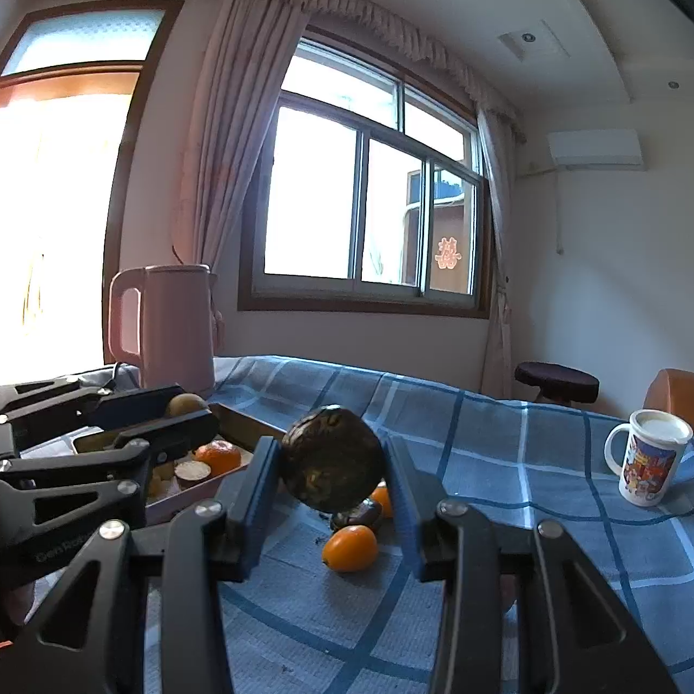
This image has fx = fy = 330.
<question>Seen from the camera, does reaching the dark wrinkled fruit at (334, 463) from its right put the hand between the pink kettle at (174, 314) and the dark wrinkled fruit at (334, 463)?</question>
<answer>No.</answer>
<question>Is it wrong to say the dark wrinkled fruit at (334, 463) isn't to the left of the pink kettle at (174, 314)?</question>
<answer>No.</answer>
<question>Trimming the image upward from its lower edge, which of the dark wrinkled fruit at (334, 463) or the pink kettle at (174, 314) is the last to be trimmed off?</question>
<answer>The pink kettle.</answer>
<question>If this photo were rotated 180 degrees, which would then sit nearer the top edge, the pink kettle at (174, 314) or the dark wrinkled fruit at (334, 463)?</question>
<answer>The dark wrinkled fruit.</answer>
